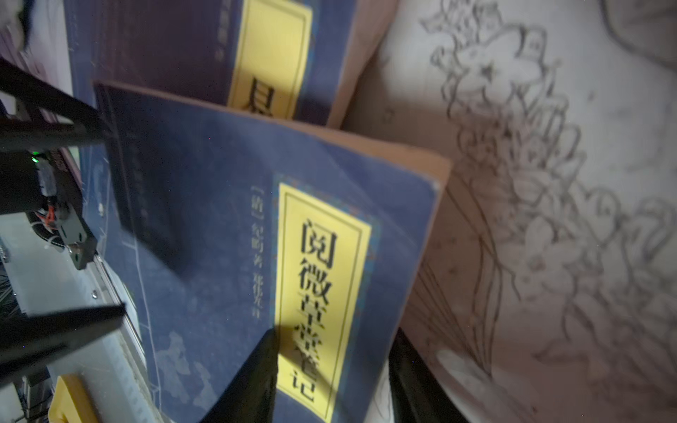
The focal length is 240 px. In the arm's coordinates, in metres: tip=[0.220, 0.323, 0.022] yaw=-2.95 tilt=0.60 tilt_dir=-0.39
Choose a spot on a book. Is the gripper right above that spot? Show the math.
Book: at (259, 222)
Where the gripper would land: (329, 342)
Error right in the picture ≈ -0.016 m
Error up in the picture ≈ 0.047 m
Picture right, in the arm's axes = (cos(yaw), sin(yaw)) = (cos(-2.95), sin(-2.95)) = (-0.982, -0.190)
Picture up, in the arm's axes = (-sin(yaw), cos(yaw)) = (0.190, -0.982)
Move = error right * picture right + error up * picture up = -0.016 * (-0.982, -0.190) + 0.047 * (0.190, -0.982) = (0.025, -0.043) m
New position = tip + move = (0.220, 0.323) + (0.025, -0.043) = (0.245, 0.280) m
Length of the move = sqrt(0.025^2 + (-0.043)^2) = 0.050 m
Lined up (within 0.02 m)? 0.050 >= 0.02, so no
